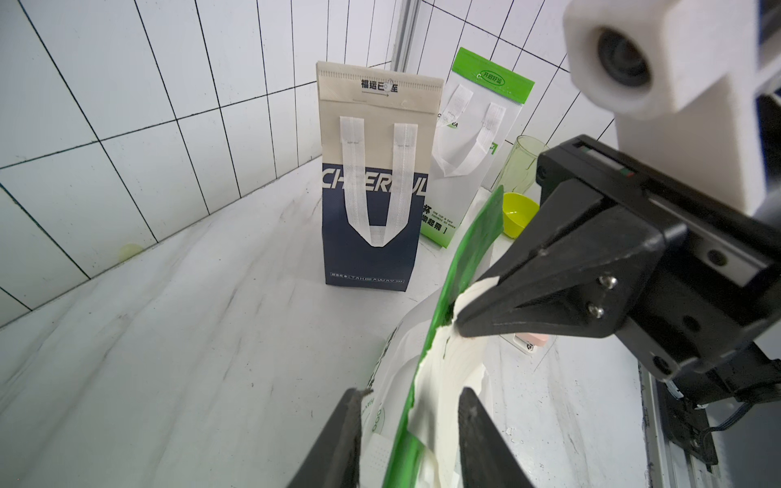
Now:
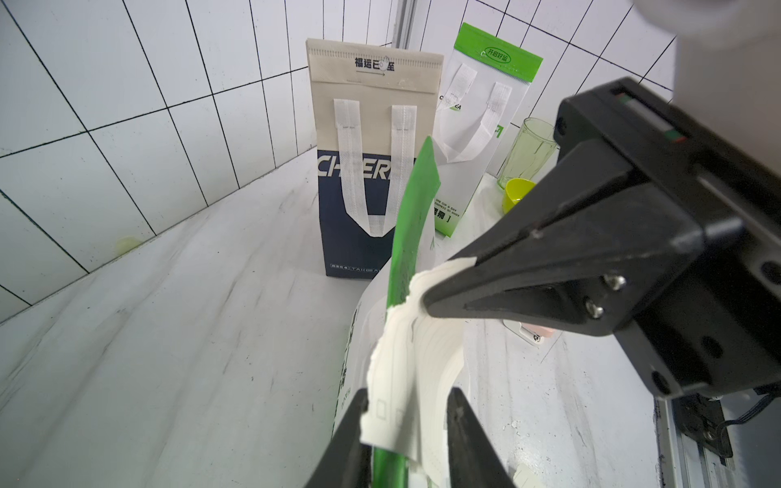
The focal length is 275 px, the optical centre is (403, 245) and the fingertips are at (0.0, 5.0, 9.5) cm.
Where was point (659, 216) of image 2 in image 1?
[630, 227]
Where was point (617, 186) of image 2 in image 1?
[595, 210]
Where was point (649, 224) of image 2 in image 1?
[624, 234]
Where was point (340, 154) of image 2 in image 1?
[344, 168]
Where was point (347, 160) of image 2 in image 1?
[350, 173]
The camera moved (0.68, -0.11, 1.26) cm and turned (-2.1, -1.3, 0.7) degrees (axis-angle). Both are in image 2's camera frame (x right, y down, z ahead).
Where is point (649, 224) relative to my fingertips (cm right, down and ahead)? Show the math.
Same point in image 1: (624, 234)
Lens distortion: small
Corrected for the turn = (624, 234) rotated by (2.1, 1.3, -0.7) degrees = (635, 221)
Disparity in x = 635 - 649 = -14 px
Pixels from centre = 635 - 403 = 232 px
Depth = (focal length · move right - pixels from centre · move ahead) / disparity = (275 · 0.68 - 232 · 1.26) / (-14) = (187 - 292.32) / (-14) = -105.32 / (-14) = 7.5 cm
Right of the camera = (x - centre x) · depth / focal length = (649 - 403) · 7.5 / 275 = 6.7 cm
Down from the camera = (y - centre y) · depth / focal length = (224 - 245) · 7.5 / 275 = -0.6 cm
Offset = (right, down, depth) - fingertips = (6.7, -0.6, 7.5) - (0.0, 5.0, 9.5) = (6.7, -5.6, -2.0) cm
Between the fingers? no
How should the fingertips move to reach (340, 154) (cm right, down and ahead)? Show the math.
Same point in image 1: (344, 168)
Lens distortion: small
Corrected for the turn = (344, 168) rotated by (2.1, 1.3, -0.7) degrees = (349, 158)
Disparity in x = 349 - 340 = 9 px, too small to triangulate
Depth by eye ≈ 28.5 cm
Right of the camera ≈ -6.6 cm
Down from the camera ≈ -8.8 cm
Offset = (right, down, depth) - fingertips = (-6.6, -8.8, 28.5) - (0.0, 5.0, 9.5) = (-6.6, -13.8, 19.0) cm
Between the fingers? no
